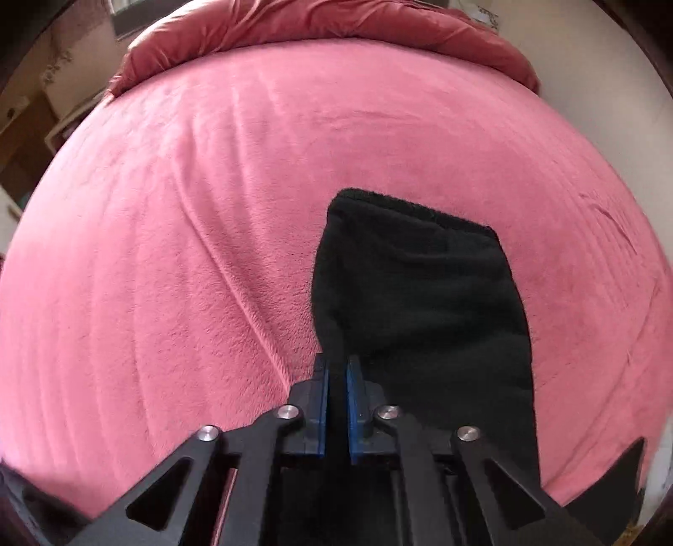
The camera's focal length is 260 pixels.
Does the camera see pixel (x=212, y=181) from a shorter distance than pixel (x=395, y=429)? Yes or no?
No
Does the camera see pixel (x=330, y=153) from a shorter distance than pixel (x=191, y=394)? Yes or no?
No
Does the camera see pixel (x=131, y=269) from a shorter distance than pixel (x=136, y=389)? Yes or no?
No
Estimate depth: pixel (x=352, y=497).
~8.8 centimetres
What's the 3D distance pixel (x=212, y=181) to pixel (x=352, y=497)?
~22.3 centimetres
